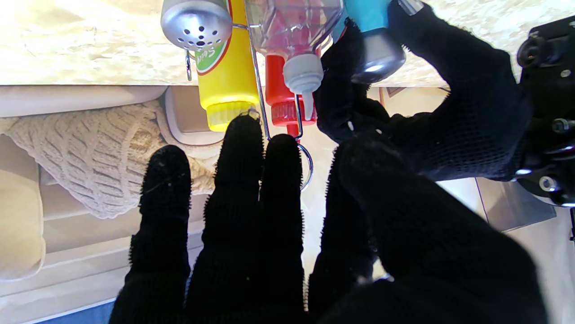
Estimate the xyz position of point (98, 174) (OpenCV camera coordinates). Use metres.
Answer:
(-0.251, 0.020, 0.344)

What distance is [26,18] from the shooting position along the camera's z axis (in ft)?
0.738

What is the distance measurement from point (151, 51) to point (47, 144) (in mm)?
189

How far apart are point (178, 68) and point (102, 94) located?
12.9 cm

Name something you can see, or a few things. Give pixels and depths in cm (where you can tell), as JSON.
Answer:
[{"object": "rack", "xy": [258, 79]}, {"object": "white nozzle", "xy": [303, 74]}, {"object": "silver-topped shaker", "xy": [196, 22], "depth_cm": 12.7}, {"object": "yellow bottle", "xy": [227, 67], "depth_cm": 17.0}]

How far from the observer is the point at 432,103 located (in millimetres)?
710

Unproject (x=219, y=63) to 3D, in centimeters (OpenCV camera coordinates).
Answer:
(-3.9, -6.7, 17.0)

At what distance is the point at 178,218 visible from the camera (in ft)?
0.310

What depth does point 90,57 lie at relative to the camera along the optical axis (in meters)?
0.309

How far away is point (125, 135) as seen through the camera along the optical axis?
376 millimetres

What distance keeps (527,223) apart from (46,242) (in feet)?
3.935

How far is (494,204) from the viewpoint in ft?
2.378

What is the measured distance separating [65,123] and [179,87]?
174 millimetres

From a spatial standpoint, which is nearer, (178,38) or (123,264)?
(178,38)

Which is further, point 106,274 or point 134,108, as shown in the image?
point 134,108

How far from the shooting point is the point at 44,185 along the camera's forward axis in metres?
0.315

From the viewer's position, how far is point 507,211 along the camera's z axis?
745mm

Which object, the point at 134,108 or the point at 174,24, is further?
the point at 134,108
